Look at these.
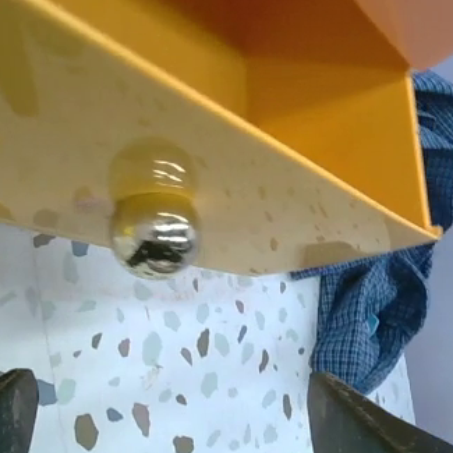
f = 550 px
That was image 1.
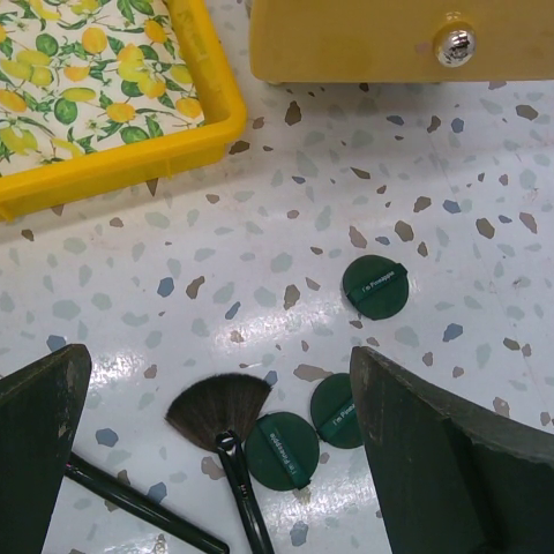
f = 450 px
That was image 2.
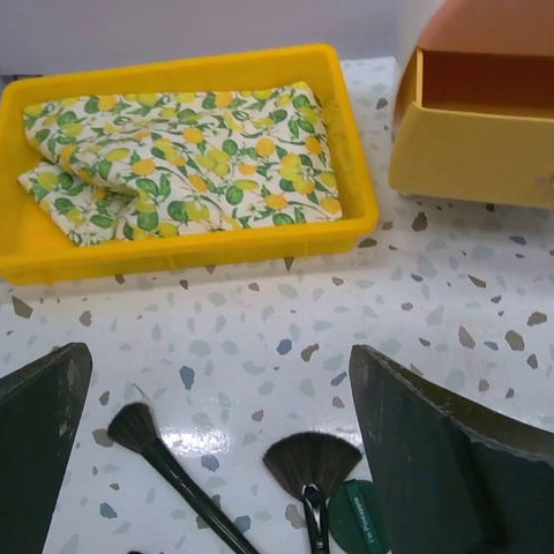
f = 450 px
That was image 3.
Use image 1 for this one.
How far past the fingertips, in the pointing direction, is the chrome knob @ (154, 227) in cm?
1.7 cm
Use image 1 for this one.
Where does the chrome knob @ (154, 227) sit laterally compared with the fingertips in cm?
left: 0.3 cm
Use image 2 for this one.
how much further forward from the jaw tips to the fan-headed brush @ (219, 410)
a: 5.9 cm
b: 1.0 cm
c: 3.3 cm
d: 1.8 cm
a
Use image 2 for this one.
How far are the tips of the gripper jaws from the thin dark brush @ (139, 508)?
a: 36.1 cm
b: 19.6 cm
b
